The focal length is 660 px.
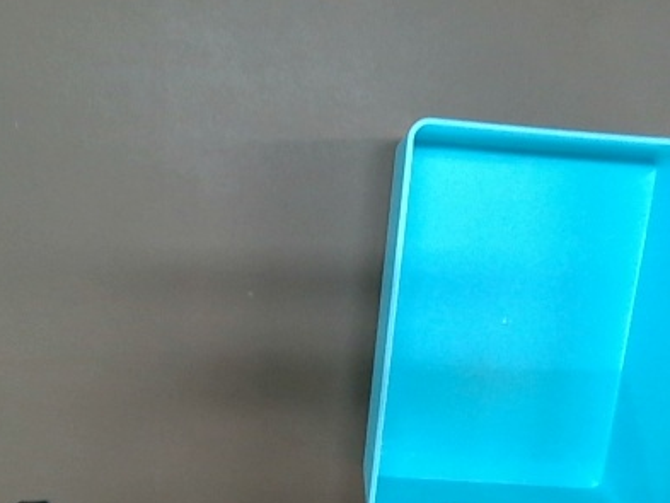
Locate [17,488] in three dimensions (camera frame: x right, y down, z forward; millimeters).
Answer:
(-286, 214, 566)

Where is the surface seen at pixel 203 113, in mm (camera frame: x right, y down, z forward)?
(-107, -112, 537)

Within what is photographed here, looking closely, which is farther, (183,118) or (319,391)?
(319,391)

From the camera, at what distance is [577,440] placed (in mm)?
597

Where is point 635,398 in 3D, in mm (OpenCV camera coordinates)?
(254, 125, 568)

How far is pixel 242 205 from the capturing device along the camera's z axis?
549mm

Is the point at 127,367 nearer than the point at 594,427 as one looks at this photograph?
Yes

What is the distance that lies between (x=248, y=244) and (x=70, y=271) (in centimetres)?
15.2

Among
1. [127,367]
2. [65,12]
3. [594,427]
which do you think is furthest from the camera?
[594,427]

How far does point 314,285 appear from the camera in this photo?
0.562m

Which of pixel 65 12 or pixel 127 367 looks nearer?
pixel 65 12

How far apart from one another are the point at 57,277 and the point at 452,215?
0.337 meters

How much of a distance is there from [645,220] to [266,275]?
324 mm

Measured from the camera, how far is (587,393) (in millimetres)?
592

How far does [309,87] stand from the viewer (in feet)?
1.773

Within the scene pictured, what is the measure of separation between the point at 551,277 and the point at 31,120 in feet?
1.486

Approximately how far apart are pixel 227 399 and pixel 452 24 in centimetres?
36.5

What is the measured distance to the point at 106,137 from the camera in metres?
0.533

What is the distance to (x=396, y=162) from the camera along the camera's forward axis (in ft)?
1.772

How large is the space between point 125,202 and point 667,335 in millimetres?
450

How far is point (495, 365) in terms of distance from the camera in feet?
1.910

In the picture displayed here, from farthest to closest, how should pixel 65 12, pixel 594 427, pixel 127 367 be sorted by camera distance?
pixel 594 427, pixel 127 367, pixel 65 12

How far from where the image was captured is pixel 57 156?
0.532 metres
